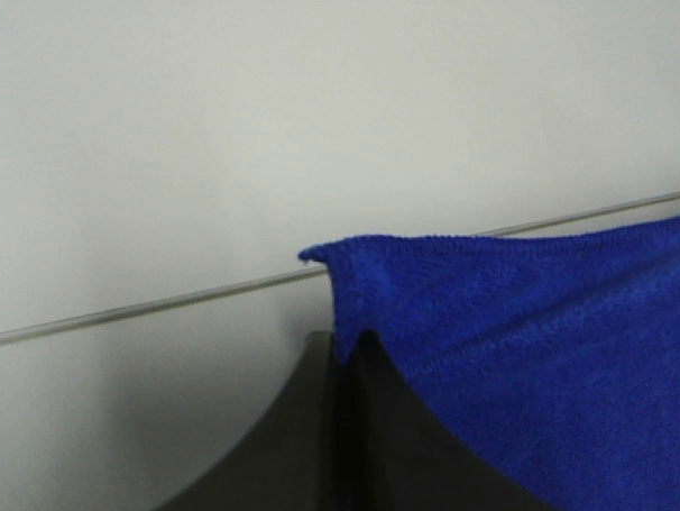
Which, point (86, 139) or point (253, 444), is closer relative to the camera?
point (253, 444)

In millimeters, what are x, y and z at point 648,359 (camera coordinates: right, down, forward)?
(130, 44, 238)

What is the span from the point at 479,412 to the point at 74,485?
0.133 metres

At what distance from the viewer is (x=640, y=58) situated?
1.146ft

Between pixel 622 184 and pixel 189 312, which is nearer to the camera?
pixel 189 312

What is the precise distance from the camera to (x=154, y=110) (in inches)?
9.02

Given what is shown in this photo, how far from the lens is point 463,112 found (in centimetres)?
28.1

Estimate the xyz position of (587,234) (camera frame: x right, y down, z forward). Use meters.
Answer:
(0.111, -0.010, 0.251)

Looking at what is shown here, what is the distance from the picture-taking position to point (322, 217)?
0.743 ft

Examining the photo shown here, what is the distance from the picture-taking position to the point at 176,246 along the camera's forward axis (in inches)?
8.01

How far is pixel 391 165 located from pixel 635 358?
131mm

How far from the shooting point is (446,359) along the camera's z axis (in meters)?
0.202

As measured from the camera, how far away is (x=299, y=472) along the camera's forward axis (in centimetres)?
7.0

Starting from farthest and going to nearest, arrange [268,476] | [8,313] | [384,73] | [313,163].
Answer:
[384,73] > [313,163] > [8,313] > [268,476]

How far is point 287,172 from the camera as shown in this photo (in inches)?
9.18

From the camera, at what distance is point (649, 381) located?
235 mm

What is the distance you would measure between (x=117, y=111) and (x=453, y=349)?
162mm

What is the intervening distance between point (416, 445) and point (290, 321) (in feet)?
0.421

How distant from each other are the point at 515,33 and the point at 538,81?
3.9 cm

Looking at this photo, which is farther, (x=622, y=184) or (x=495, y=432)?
(x=622, y=184)

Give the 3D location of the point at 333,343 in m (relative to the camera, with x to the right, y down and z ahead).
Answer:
(-0.001, 0.017, 0.111)

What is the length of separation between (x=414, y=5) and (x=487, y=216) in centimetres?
14.4

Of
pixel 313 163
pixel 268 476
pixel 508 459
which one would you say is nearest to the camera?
pixel 268 476
